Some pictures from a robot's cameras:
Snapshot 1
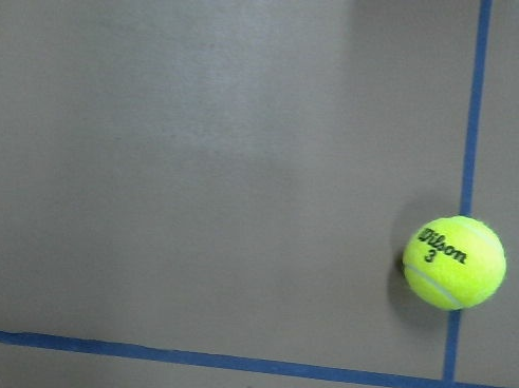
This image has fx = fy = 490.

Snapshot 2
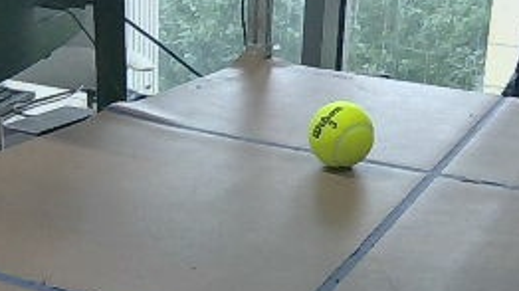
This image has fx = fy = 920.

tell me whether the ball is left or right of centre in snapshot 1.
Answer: right
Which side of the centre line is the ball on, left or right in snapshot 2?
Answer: right
